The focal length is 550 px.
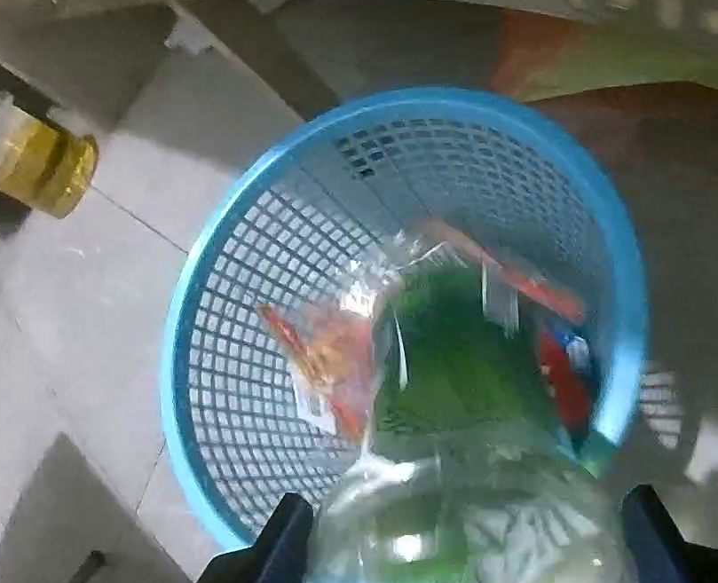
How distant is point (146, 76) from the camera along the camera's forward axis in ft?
3.062

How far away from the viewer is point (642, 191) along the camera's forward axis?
1.309 ft

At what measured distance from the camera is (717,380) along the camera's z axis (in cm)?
32.5

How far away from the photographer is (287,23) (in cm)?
73.0

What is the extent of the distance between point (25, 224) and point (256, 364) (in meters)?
1.005

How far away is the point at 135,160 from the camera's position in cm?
84.4

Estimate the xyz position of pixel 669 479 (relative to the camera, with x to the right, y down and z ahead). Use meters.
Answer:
(0.216, 0.130, 0.322)

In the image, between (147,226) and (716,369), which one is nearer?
(716,369)

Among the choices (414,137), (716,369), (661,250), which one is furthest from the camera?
(661,250)

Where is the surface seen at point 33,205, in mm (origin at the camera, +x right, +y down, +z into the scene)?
(-635, -183, 912)

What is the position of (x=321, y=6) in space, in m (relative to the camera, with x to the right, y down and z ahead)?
(-0.069, -0.407, 0.706)

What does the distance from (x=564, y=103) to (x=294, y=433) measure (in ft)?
0.962

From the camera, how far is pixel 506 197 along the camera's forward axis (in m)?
0.287

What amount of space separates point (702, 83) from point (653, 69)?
45 millimetres

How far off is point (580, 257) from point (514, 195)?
5.6 cm

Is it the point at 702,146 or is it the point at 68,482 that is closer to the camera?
the point at 702,146

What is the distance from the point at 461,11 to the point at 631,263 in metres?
0.497

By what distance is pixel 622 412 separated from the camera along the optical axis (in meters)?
0.168

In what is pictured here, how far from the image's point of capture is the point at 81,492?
0.655 m

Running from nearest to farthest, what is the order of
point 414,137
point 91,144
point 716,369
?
point 414,137 → point 716,369 → point 91,144

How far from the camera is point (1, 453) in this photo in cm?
83.2

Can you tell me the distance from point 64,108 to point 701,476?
41.87 inches

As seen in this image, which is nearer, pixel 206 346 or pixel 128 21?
pixel 206 346
